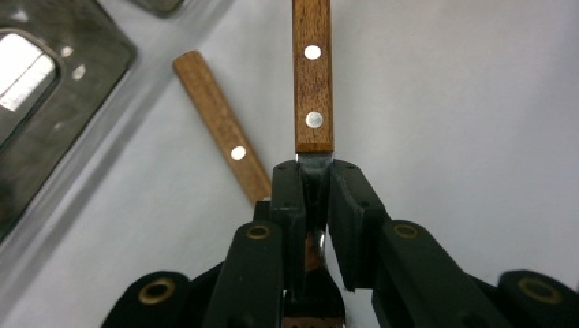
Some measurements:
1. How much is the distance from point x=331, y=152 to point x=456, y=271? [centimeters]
roughly 4.5 cm
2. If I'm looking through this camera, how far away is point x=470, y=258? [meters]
Looks like 0.133 m.
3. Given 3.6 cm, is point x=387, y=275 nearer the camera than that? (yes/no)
No.
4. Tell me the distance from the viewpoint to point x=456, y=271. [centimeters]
I'd say 5.5 cm.
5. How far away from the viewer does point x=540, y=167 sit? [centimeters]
The depth is 14.2 cm.
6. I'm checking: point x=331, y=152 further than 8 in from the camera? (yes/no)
No.
